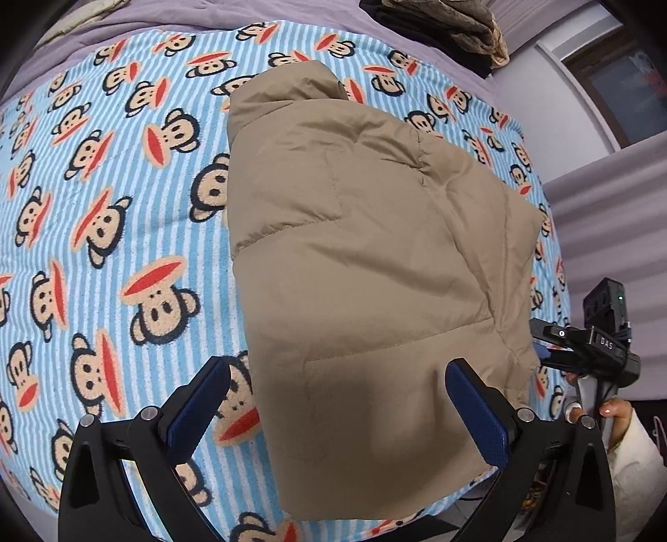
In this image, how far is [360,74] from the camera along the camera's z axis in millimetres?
308

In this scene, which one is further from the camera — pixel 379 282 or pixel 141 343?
pixel 141 343

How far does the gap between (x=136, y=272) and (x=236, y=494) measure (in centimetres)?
22.4

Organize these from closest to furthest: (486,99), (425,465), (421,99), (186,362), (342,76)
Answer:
(425,465) → (186,362) → (342,76) → (421,99) → (486,99)

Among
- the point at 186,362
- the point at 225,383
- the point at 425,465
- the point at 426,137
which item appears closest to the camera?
the point at 225,383

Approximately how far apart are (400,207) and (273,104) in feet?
0.395

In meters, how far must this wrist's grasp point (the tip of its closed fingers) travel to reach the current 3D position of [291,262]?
0.051

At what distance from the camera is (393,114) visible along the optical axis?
0.322 meters

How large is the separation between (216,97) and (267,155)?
0.212 m

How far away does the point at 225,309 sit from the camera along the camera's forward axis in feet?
0.698

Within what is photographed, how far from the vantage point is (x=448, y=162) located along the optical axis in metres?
0.167

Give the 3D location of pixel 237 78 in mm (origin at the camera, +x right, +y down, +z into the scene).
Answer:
(-137, -288, 252)

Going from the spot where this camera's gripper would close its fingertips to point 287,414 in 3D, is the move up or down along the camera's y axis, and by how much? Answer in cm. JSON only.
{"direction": "down", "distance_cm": 3.3}

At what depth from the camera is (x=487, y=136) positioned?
0.413 metres

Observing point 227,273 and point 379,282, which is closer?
point 379,282

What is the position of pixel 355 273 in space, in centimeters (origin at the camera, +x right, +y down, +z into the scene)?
(1.0, -0.6, 13.2)

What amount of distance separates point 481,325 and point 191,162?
29.9 centimetres

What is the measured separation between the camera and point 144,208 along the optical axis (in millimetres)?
196

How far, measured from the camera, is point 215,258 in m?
0.216

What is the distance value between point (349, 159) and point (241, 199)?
0.240 ft

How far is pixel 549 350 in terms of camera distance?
240 millimetres

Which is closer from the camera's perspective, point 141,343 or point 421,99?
point 141,343

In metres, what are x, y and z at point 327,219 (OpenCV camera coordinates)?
(-0.005, -0.035, 0.135)

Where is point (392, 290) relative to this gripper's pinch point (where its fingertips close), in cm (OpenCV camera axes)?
(3.0, -3.2, 0.4)

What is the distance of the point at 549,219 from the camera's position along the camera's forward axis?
449mm

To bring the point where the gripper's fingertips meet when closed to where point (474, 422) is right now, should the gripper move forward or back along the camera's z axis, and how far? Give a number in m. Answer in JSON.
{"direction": "back", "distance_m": 0.056}

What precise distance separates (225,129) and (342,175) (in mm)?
195
